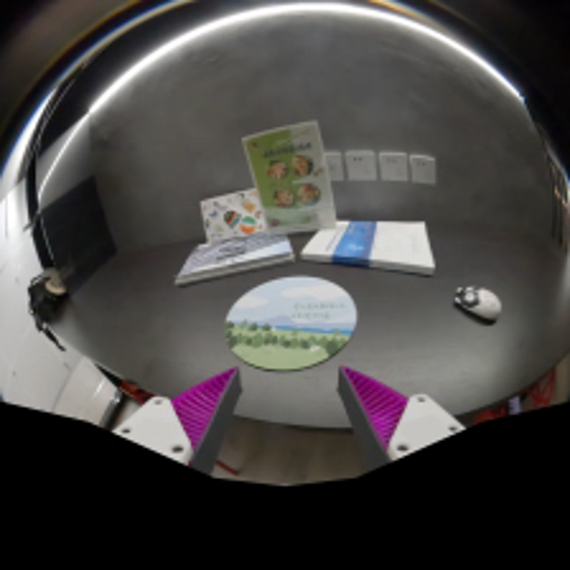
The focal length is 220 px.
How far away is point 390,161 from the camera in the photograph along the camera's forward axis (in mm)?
529

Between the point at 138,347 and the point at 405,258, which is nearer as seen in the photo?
the point at 138,347

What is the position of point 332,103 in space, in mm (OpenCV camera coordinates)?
(135, -525, 469)

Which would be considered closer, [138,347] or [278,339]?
[278,339]

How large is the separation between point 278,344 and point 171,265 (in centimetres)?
50.8

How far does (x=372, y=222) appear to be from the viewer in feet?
1.925

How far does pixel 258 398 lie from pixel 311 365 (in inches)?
3.15

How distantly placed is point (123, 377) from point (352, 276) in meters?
0.481

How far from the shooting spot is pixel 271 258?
1.683 ft

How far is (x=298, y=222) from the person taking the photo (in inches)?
24.83

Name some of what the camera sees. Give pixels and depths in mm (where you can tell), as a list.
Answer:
- grey table [153, 306]: 459 mm
- standing leaflet [283, 174]: 559 mm
- smaller card [232, 217]: 691 mm
- small grey-white mouse [477, 301]
- flat booklet [235, 258]: 563 mm
- dark clamp [47, 291]

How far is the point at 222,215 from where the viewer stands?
689 millimetres

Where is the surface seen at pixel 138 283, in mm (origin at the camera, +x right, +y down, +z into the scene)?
(-455, -2, 582)

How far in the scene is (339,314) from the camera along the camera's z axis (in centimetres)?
34.2

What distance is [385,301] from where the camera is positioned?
35.4 cm

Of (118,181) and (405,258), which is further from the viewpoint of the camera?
(118,181)

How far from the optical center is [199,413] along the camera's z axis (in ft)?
0.311

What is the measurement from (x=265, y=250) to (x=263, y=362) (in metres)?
0.343
